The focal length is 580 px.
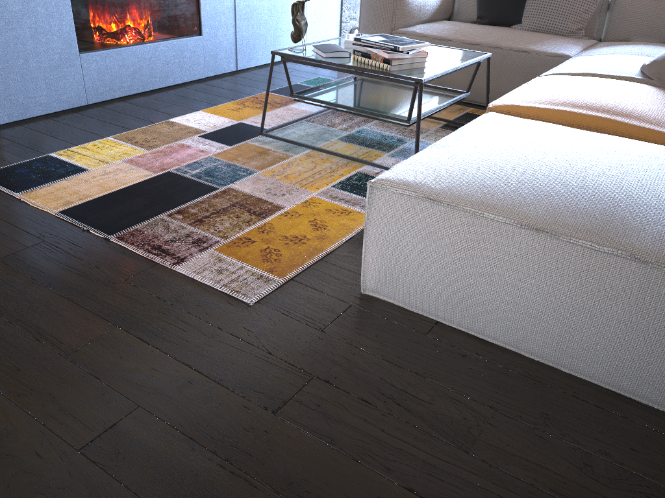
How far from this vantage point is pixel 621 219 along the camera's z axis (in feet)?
4.22

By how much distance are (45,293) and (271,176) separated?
3.39 ft

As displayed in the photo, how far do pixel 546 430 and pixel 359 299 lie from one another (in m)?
0.60

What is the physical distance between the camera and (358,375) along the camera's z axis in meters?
1.35

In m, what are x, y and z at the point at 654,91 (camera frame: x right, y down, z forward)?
(1.25, -0.63, 2.24)

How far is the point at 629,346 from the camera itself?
1252mm

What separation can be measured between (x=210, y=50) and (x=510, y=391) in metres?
3.12

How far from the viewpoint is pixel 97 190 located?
2.16 meters

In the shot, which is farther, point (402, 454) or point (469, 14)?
point (469, 14)

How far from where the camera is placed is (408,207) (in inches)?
57.3

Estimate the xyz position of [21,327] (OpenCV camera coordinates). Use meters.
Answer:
(-0.78, 0.19, 1.44)

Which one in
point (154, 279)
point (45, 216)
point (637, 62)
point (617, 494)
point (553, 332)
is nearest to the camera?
point (617, 494)

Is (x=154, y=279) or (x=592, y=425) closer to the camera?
(x=592, y=425)

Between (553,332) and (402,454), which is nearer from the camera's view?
(402,454)

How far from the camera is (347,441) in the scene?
1174 millimetres

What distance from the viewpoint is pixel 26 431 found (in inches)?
45.6

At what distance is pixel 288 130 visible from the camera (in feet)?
9.50

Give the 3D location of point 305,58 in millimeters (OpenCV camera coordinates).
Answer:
(-117, -847, 2501)

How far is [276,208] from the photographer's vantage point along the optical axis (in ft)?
6.87

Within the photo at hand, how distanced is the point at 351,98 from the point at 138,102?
1273mm

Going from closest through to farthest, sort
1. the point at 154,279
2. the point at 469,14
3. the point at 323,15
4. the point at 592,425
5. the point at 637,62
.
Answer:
the point at 592,425
the point at 154,279
the point at 637,62
the point at 469,14
the point at 323,15

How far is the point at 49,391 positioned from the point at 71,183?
3.83 ft

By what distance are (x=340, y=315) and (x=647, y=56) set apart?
245cm
